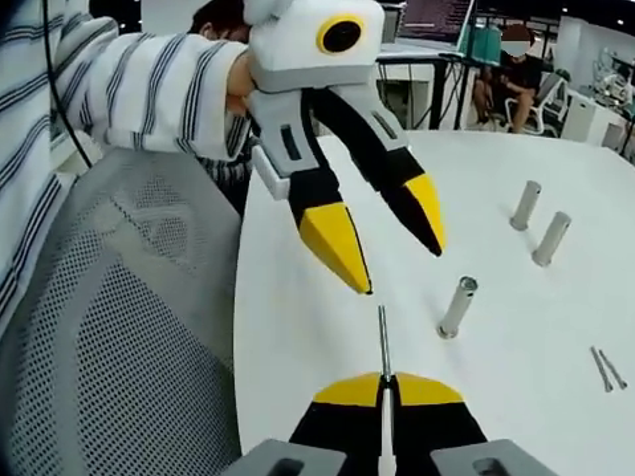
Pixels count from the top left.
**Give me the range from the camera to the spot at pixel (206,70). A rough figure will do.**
17 cm.

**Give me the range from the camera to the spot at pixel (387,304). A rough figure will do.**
23 cm.

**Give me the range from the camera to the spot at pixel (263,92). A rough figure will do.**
15 cm.

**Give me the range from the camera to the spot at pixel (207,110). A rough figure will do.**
18 cm.

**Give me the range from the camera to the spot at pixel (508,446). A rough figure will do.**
4 cm.

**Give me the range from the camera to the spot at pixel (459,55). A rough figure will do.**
47 cm.

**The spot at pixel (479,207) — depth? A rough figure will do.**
33 cm.

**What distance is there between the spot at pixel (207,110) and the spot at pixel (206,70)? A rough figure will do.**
3 cm.

